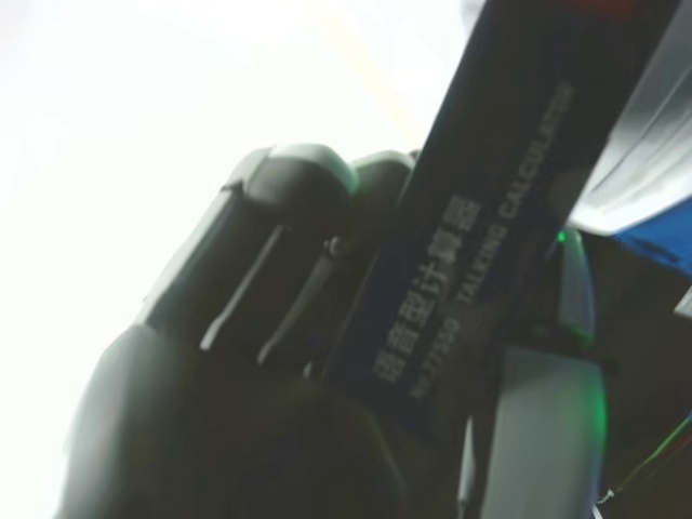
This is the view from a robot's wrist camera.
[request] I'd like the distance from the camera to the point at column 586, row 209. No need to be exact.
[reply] 35 cm
